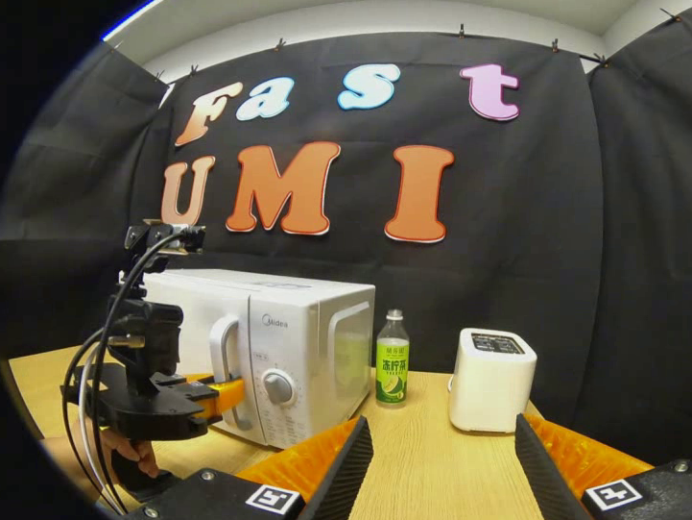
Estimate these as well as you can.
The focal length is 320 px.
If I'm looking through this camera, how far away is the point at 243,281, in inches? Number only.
18.5
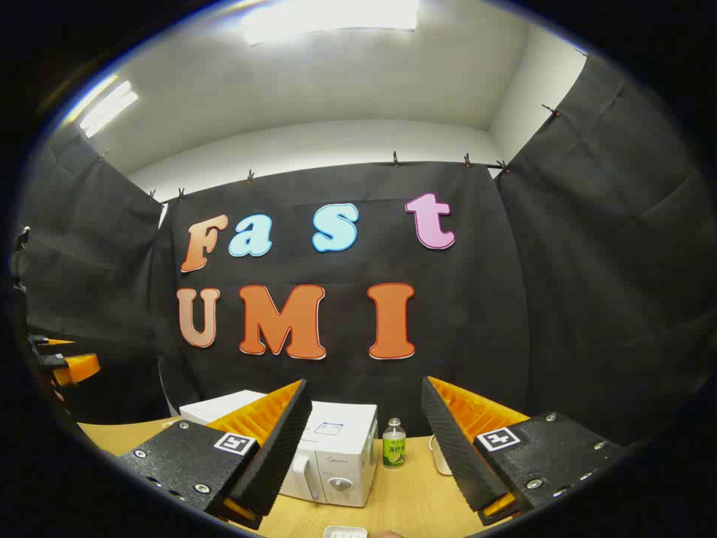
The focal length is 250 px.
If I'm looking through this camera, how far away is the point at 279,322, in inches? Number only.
31.2
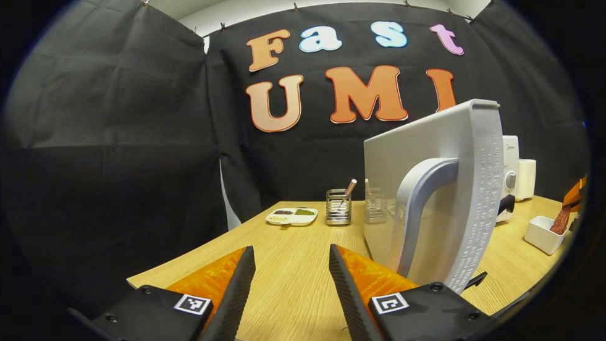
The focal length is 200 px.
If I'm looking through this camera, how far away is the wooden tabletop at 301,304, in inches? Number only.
8.5
